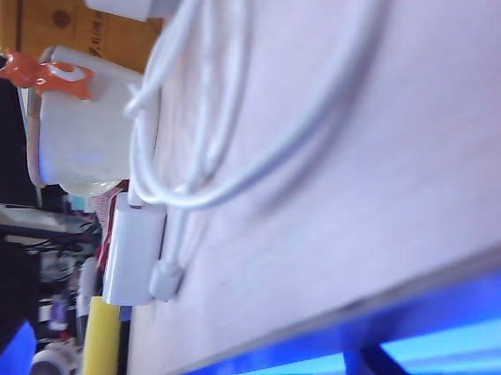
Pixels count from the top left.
distance, fingertips to the sponge seen at [100, 339]	0.245 m.
